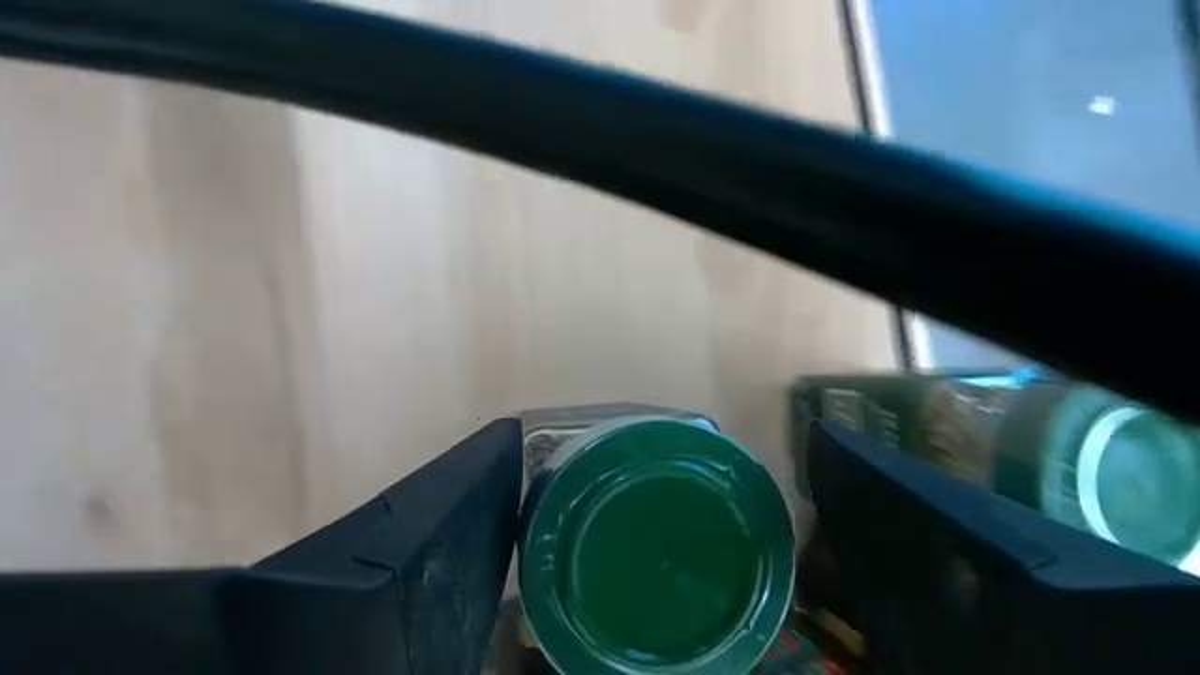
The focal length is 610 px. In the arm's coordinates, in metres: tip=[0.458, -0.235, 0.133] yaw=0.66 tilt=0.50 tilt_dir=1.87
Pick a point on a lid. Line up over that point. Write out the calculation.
Lid: at (657, 542)
Spot straight below the gripper: (667, 442)
Error right in the image ≈ -0.006 m
Error up in the image ≈ -0.014 m
Image right, in the arm's axes = (cos(yaw), sin(yaw)) = (cos(0.66), sin(0.66)) = (0.790, 0.613)
Image up, in the arm's axes = (-sin(yaw), cos(yaw)) = (-0.613, 0.790)
Move = error right × image right + error up × image up = -0.006 × (0.790, 0.613) + (-0.014) × (-0.613, 0.790) = (0.004, -0.015) m
New position = tip + move = (0.458, -0.235) + (0.004, -0.015) = (0.462, -0.250) m
Distance to move = √(0.004² + (-0.015)²) = 0.016 m
Lined up to begin with (within 0.02 m)? 0.016 < 0.02, so yes
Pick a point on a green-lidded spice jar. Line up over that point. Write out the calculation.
Green-lidded spice jar: at (1052, 441)
Spot straight below the gripper: (667, 442)
Error right in the image ≈ 0.073 m
Error up in the image ≈ 0.000 m
Image right, in the arm's axes = (cos(yaw), sin(yaw)) = (cos(0.66), sin(0.66)) = (0.790, 0.613)
Image up, in the arm's axes = (-sin(yaw), cos(yaw)) = (-0.613, 0.790)
Move = error right × image right + error up × image up = 0.073 × (0.790, 0.613) + 0.000 × (-0.613, 0.790) = (0.058, 0.045) m
New position = tip + move = (0.458, -0.235) + (0.058, 0.045) = (0.516, -0.190) m
Distance to move = √(0.058² + 0.045²) = 0.073 m
Lined up to begin with (within 0.02 m)? 0.073 ≥ 0.02, so no
